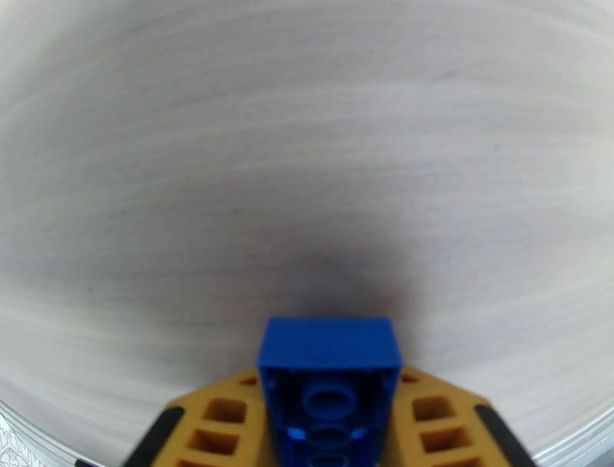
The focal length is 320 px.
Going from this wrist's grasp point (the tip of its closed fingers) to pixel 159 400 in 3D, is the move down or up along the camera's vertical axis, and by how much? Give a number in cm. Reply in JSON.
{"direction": "down", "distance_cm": 2.5}

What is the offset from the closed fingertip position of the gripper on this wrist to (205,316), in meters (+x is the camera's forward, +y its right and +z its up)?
(0.001, -0.038, 0.020)

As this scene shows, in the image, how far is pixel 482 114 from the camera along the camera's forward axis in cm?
7.5

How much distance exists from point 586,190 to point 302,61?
0.101 meters

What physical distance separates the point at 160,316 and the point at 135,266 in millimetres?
18

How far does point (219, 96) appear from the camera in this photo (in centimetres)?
7.4

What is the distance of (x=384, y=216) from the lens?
8.3cm

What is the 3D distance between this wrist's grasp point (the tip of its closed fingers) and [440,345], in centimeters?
3.8

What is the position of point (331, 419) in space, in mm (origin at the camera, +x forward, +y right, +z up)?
(64, 3, -46)

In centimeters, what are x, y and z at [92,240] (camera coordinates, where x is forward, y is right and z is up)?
(8.5, -7.5, -0.5)

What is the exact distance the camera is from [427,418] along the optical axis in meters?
0.070

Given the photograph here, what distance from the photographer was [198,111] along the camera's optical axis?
0.075m

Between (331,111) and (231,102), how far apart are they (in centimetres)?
2.5

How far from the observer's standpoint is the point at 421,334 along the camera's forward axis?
93mm

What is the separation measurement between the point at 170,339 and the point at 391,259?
7.7 cm

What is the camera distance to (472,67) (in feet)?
0.233

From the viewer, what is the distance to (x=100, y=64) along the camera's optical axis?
0.069 meters

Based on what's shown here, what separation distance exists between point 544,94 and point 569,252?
5.5 centimetres

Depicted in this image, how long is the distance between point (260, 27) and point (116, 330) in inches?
4.36

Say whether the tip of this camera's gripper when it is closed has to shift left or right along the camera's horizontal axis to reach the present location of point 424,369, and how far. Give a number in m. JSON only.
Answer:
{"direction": "right", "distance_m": 0.033}

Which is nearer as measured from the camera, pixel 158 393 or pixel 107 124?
pixel 107 124

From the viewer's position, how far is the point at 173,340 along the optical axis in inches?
3.72

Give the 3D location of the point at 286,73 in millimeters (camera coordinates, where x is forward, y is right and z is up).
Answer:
(73, -8, 37)

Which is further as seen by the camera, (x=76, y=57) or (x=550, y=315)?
(x=550, y=315)

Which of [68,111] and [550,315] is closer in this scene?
[68,111]
